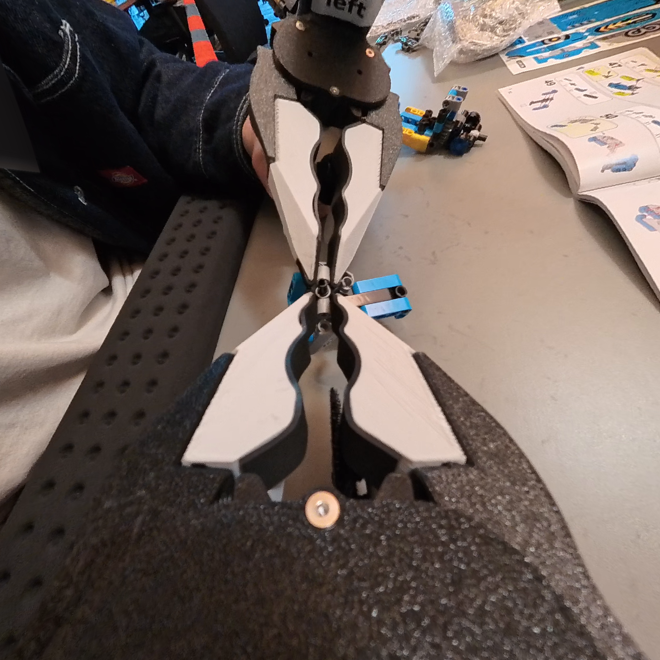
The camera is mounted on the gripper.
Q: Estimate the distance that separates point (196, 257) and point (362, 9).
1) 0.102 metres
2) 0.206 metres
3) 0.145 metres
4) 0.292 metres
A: 2
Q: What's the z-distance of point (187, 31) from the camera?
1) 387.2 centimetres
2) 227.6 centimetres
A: 2
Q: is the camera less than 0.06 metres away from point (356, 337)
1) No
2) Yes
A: 1
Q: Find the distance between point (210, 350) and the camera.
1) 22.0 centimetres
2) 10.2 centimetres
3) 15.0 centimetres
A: 1
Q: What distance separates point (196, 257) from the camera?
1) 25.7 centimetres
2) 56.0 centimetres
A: 1
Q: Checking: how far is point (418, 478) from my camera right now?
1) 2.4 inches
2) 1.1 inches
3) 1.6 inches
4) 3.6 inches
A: 1
